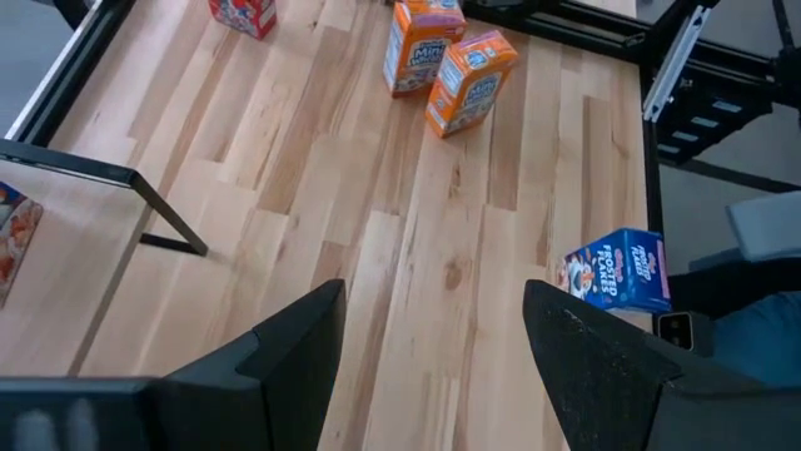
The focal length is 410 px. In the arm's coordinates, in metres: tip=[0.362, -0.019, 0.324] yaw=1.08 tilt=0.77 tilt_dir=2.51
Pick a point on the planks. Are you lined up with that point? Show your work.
Planks: pixel (432, 326)
Where the gripper would land if it went straight down: (368, 379)
Offset right in the picture ≈ 0.068 m
Offset up in the picture ≈ 0.055 m
Picture right, in the arm's axes = (cos(yaw), sin(yaw)) = (cos(1.08), sin(1.08)) = (0.471, 0.882)
Picture up, in the arm's axes = (-sin(yaw), cos(yaw)) = (-0.882, 0.471)
Move = offset right · picture right + offset up · picture up = 0.068 · (0.471, 0.882) + 0.055 · (-0.882, 0.471) = (-0.016, 0.086) m
Target = tip + move = (0.362, -0.019) + (-0.016, 0.086) = (0.346, 0.067) m
Length of the move = √((-0.016)² + 0.086²) = 0.087 m
Lined up (within 0.02 m)? 0.087 ≥ 0.02, so no
